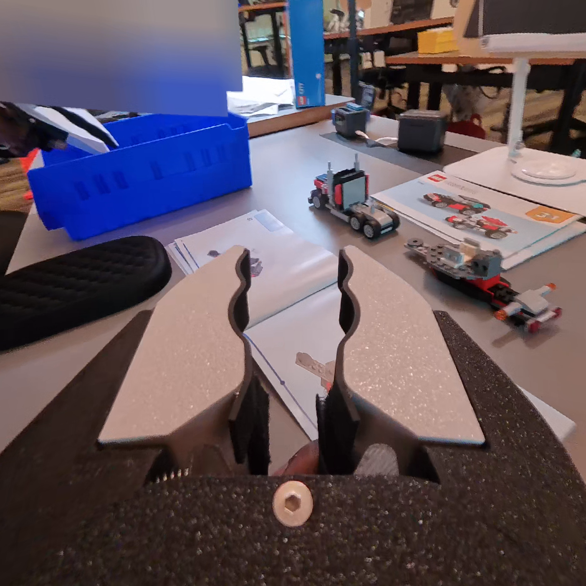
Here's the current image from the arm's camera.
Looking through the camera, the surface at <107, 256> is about 37.4 cm away.
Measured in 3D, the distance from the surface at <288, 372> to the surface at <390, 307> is 16.5 cm.
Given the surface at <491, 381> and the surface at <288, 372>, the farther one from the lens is the surface at <288, 372>.
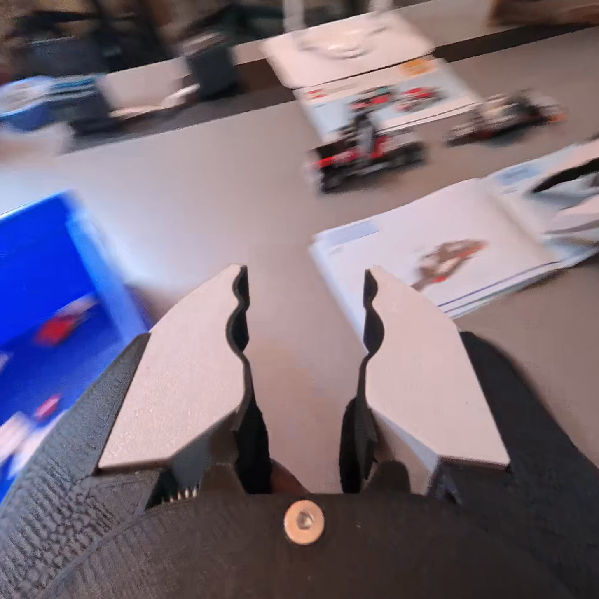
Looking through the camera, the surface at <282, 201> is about 37.2 cm away.
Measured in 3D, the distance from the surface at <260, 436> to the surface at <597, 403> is 25.3 cm.
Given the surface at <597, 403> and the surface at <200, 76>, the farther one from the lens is the surface at <200, 76>.
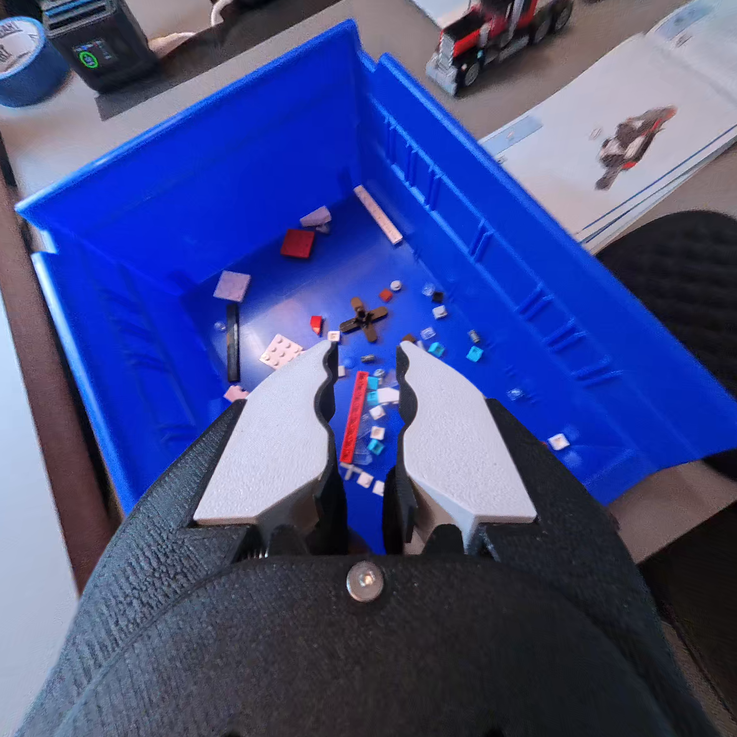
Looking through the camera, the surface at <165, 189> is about 19.3 cm away.
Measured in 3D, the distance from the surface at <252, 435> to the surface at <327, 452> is 2.1 cm.
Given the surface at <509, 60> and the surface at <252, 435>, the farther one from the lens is the surface at <509, 60>.
